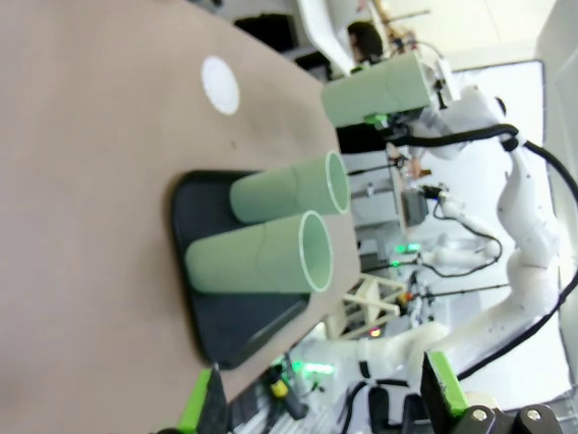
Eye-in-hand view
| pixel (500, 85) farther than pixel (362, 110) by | 2093 mm |
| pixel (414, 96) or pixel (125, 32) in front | pixel (125, 32) |
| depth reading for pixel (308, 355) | 984 mm |
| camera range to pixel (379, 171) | 2586 mm |
